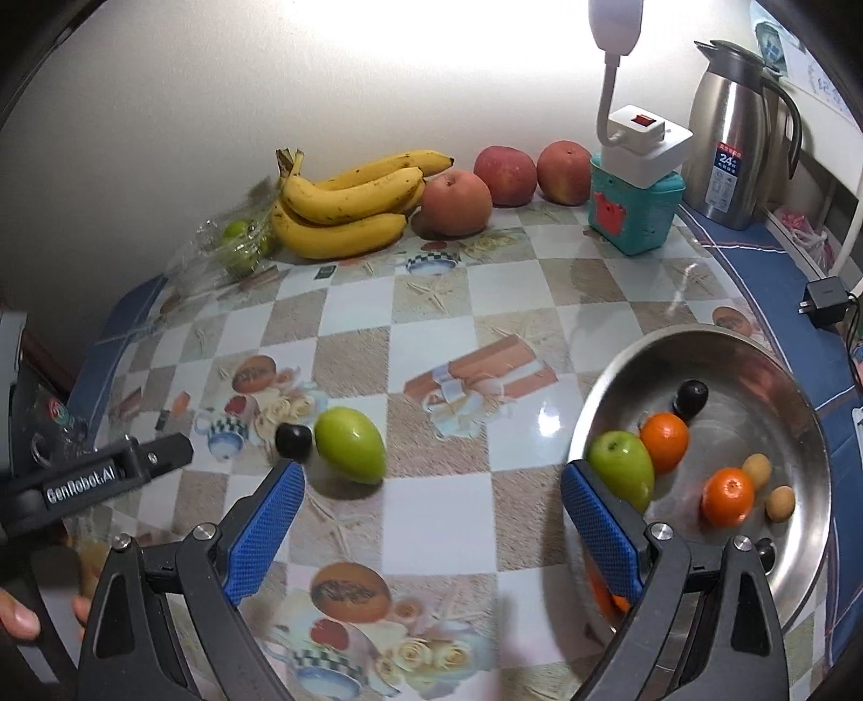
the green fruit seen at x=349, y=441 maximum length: 2.1 in
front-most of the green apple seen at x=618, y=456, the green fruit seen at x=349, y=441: the green apple
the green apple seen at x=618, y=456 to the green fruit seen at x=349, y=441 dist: 5.8 in
